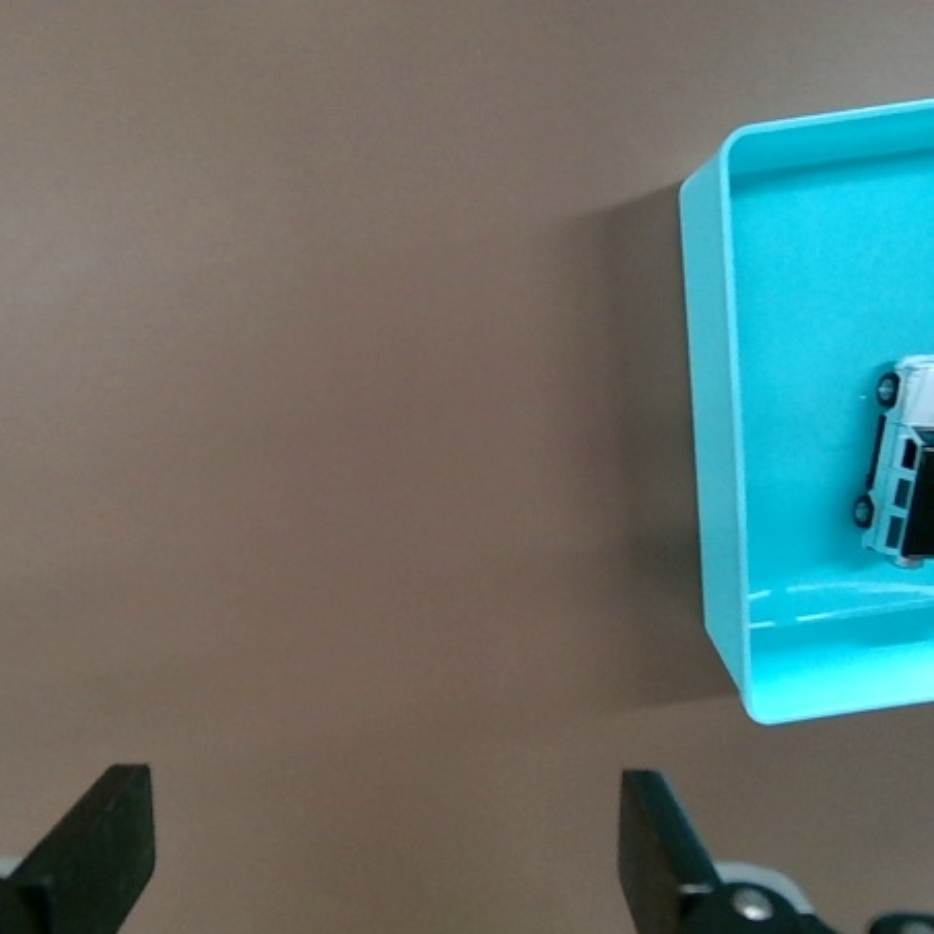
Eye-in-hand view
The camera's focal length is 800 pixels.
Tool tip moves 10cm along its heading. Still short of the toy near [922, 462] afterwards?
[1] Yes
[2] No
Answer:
1
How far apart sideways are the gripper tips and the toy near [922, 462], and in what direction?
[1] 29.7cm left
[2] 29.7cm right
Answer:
2
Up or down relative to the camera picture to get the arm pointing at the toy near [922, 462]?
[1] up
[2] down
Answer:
1
